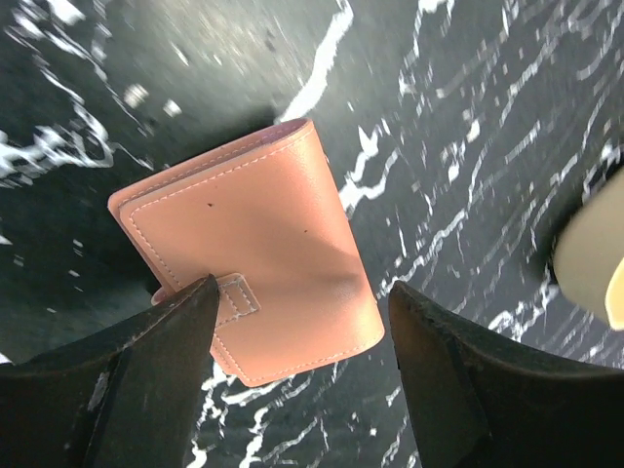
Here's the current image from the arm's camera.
Query: quick q: point (506, 386) farther from cam than point (205, 140)? Return a boolean.
Result: False
Query: Which of the two, point (443, 419) or point (204, 245), is further from the camera?
Result: Point (204, 245)
Query: Looking at this photo, what's the depth of point (61, 131)?
Result: 11.8 cm
Query: Let me check the distance from point (345, 409) to point (205, 140).
Result: 19.5 cm
Query: Say the depth of point (92, 407).
Result: 6.5 cm
Query: Is point (345, 409) less than 12 cm out from the lens? Return a boolean.
Result: False
Query: Kindly provide the distance between point (204, 245) and point (92, 407).
Result: 7.6 cm
Query: Work out how far point (443, 419) is from point (61, 131).
Result: 13.6 cm
